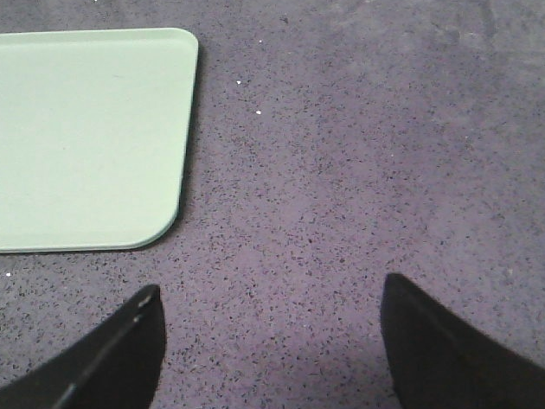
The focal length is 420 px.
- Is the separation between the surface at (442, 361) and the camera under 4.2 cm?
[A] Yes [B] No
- [B]
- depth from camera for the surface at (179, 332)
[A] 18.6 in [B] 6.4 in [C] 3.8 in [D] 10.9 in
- [D]
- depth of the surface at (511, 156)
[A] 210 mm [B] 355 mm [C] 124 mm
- [B]
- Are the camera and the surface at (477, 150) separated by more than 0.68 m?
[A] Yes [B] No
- [B]
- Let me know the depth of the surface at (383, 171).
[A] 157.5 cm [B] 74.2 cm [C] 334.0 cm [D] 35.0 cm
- [D]
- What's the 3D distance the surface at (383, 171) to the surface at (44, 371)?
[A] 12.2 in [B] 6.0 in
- [A]
